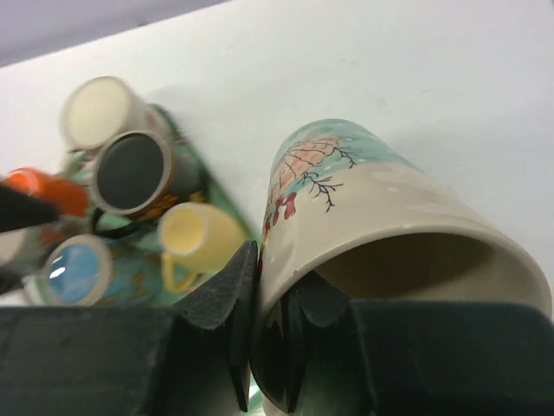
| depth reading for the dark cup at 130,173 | 14.5 in |
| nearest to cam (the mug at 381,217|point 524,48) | the mug at 381,217 |
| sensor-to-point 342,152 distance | 5.7 in |
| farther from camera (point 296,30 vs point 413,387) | point 296,30 |
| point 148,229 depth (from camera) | 18.4 in |
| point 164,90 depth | 20.8 in |
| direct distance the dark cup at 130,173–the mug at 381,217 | 13.1 in |
